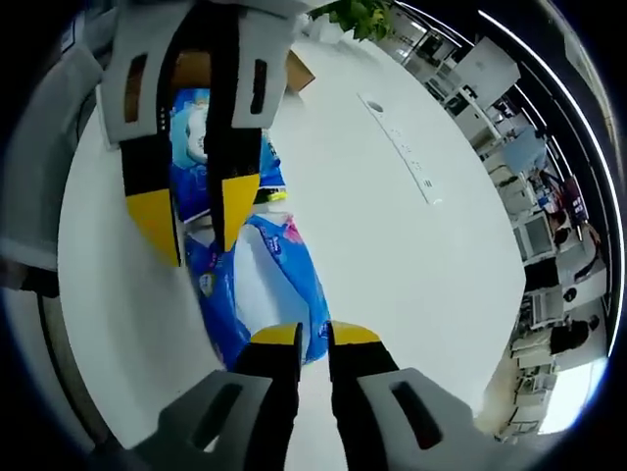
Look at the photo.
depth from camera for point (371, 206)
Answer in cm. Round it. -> 27 cm.
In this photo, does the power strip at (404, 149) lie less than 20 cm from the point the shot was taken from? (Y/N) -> N.
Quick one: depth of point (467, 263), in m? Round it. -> 0.32 m.
